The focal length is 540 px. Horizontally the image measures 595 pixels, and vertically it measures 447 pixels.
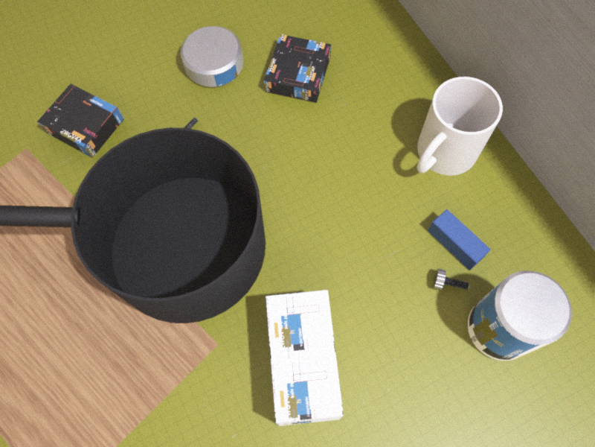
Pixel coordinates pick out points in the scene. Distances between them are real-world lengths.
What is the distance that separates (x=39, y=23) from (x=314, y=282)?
58.1 cm

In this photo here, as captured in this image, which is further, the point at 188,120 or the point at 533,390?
the point at 188,120

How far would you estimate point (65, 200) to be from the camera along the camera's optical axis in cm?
70.8

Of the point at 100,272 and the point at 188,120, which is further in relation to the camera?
the point at 188,120

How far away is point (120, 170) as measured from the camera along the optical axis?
63.6 centimetres

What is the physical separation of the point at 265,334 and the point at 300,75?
1.154 ft

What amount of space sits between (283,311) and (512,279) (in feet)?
0.767

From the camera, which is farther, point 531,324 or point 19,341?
point 19,341

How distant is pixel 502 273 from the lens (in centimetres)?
65.9

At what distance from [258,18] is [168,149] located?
0.297m

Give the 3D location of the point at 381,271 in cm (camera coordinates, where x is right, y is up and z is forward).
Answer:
(10.3, -5.8, 66.3)

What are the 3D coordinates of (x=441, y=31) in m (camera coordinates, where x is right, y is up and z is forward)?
(0.201, 0.267, 0.760)

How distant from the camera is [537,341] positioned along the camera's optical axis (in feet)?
1.707

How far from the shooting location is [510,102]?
689 mm

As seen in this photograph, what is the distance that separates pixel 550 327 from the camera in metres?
0.524

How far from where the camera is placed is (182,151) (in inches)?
25.72

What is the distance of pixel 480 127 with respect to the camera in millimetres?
699

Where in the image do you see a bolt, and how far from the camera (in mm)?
[448, 281], 641 mm
